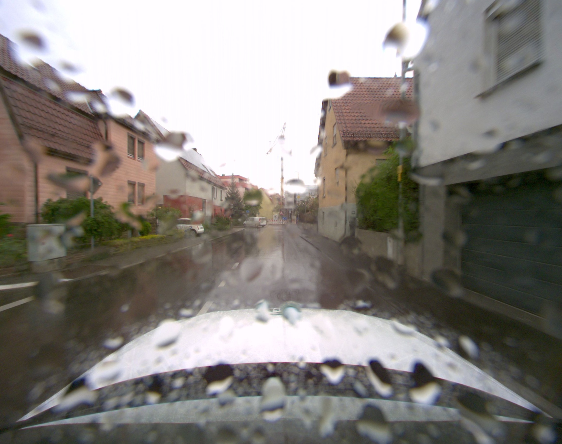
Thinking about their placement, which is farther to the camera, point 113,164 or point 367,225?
point 113,164

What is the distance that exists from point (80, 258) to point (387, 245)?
395 inches

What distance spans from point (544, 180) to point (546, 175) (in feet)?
0.35

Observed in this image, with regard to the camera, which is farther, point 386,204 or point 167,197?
point 167,197

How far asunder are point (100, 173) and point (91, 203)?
12.9 feet

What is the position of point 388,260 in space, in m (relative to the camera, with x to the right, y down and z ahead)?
(3.10, 1.11, 6.98)

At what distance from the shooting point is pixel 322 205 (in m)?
17.9

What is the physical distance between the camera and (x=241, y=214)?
180 ft

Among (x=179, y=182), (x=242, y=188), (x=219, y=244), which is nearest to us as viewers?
(x=179, y=182)

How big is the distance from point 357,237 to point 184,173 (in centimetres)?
1847

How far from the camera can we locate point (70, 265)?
7536 millimetres

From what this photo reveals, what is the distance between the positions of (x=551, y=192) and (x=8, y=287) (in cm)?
1011

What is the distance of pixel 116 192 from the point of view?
12835mm

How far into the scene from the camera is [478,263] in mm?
4547

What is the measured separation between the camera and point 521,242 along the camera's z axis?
12.3 ft

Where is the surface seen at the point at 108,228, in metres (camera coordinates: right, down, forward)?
(-6.62, 0.24, 8.94)

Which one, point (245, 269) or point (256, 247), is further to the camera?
point (256, 247)

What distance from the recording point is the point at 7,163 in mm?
8189

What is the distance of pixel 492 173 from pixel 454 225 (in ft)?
4.68

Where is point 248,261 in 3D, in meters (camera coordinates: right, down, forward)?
(-1.22, 1.43, 8.62)

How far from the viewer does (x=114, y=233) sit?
938 cm

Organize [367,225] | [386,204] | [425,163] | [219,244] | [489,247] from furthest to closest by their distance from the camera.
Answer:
[219,244]
[367,225]
[386,204]
[425,163]
[489,247]

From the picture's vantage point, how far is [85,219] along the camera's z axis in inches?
310
